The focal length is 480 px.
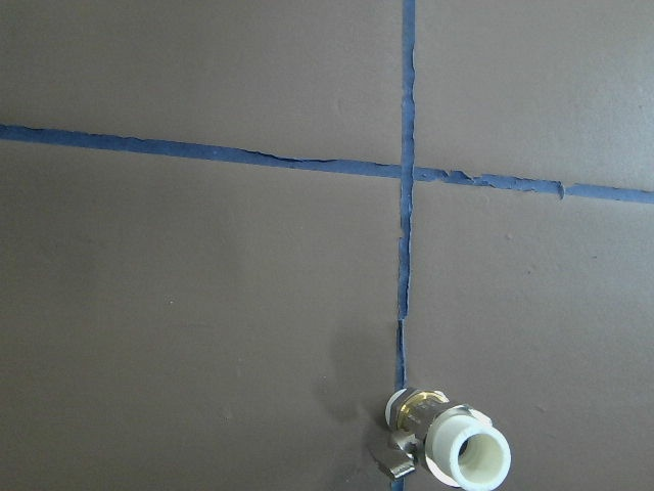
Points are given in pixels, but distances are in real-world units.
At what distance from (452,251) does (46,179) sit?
0.897 feet

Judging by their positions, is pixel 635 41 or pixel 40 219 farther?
pixel 635 41

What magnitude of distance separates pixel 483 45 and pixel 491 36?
0.010 meters

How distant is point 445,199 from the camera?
0.348 m

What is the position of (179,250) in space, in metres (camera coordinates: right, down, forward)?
(-0.096, 0.001, 0.307)

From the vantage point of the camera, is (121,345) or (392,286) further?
(392,286)

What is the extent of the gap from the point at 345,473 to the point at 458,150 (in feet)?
0.786

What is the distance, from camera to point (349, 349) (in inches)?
12.69

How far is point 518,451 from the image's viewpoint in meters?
0.339

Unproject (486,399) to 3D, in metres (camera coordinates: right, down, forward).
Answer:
(0.113, 0.107, 0.338)

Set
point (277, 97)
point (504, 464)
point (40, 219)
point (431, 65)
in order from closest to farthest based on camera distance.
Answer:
point (504, 464) → point (40, 219) → point (277, 97) → point (431, 65)

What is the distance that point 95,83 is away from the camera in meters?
0.307

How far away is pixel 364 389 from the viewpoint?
32.1 centimetres

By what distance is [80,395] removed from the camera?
28.6cm

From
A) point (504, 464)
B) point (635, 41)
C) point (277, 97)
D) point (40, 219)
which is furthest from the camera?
point (635, 41)

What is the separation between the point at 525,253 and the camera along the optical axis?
35.6 cm

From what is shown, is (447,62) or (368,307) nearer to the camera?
(368,307)

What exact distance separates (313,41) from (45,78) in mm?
178

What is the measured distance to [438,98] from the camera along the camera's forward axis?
35.5 centimetres

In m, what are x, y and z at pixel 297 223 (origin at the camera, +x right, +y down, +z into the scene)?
(-0.020, -0.017, 0.324)

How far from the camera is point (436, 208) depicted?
1.135ft

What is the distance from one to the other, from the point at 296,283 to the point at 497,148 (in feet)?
0.603

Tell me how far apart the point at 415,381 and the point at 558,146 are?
0.699 feet
